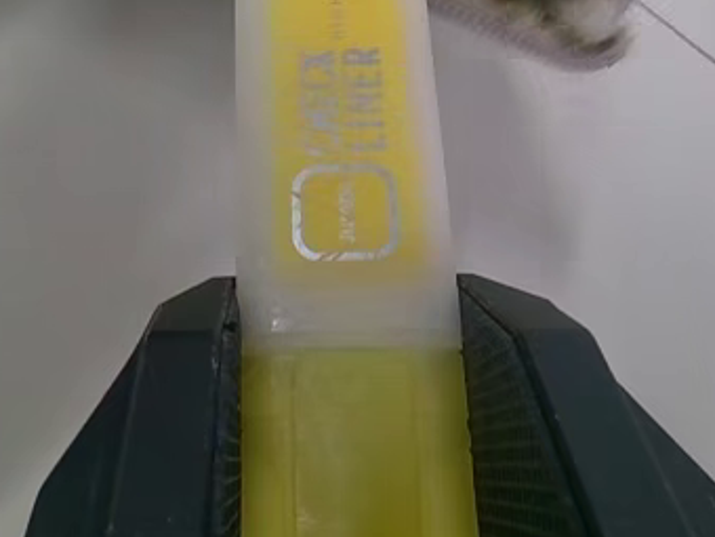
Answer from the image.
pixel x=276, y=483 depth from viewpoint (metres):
0.083
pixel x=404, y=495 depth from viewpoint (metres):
0.084
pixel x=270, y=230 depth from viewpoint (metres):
0.091
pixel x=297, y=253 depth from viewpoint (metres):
0.090
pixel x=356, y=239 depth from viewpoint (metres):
0.091
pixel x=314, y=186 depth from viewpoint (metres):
0.093
